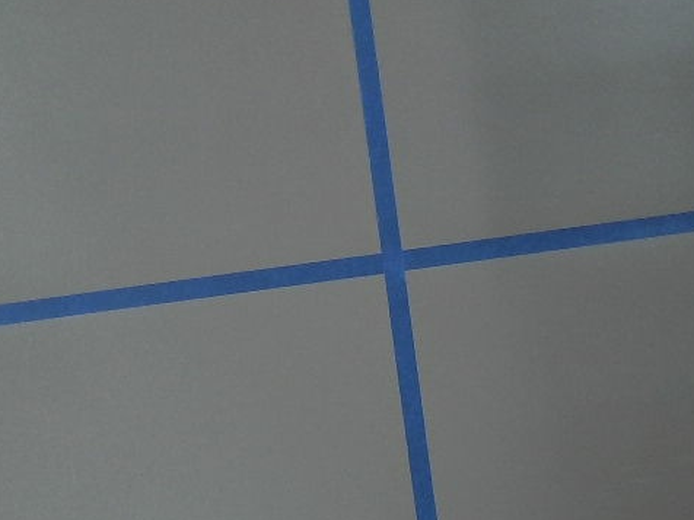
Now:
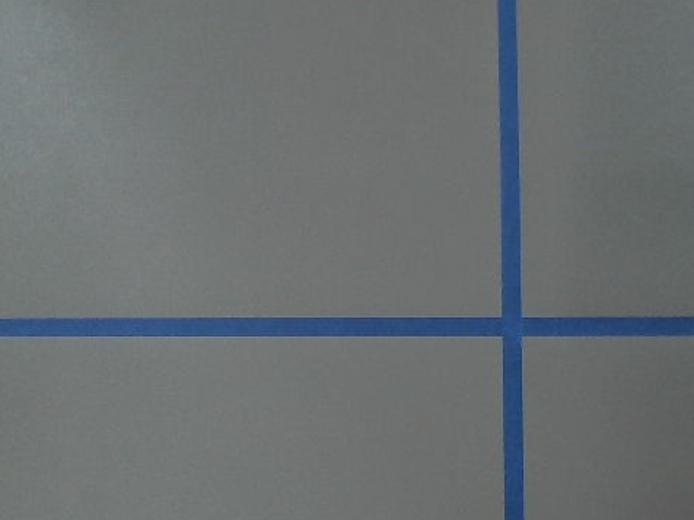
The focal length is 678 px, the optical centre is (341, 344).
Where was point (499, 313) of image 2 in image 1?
[378, 249]
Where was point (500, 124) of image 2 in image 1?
[353, 39]
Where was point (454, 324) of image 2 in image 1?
[331, 267]
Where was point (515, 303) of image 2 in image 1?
[393, 236]
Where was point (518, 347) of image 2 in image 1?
[402, 283]
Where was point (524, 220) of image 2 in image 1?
[392, 144]
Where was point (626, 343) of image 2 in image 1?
[513, 263]
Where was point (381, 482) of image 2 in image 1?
[277, 446]
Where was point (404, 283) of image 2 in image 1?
[272, 229]
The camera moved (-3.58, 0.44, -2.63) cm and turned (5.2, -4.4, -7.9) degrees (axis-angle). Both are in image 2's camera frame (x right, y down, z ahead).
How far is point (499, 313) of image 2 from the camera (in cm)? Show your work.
In image 1: (378, 249)
Lens distortion: small
With the camera's turn undone = (378, 249) rotated by (-5.2, 4.4, 7.9) degrees = (438, 320)
Shift in x = 438 − 499 = -61 px
Pixels from centre = 438 − 341 = 97 px
Depth = (focal length × move right − pixels from centre × move ahead) ÷ shift = (678 × (-3.58) − 97 × (-2.63)) ÷ (-61) = (-2427.24 − (-255.11)) ÷ (-61) = -2172.13 ÷ (-61) = 35.6 cm
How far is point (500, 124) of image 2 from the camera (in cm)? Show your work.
In image 1: (353, 39)
Lens distortion: small
With the camera's turn undone = (353, 39) rotated by (-5.2, 4.4, 7.9) degrees = (440, 116)
Shift in x = 440 − 500 = -60 px
Pixels from centre = 440 − 341 = 99 px
Depth = (focal length × move right − pixels from centre × move ahead) ÷ shift = (678 × (-3.58) − 99 × (-2.63)) ÷ (-60) = (-2427.24 − (-260.37)) ÷ (-60) = -2166.87 ÷ (-60) = 36.1 cm
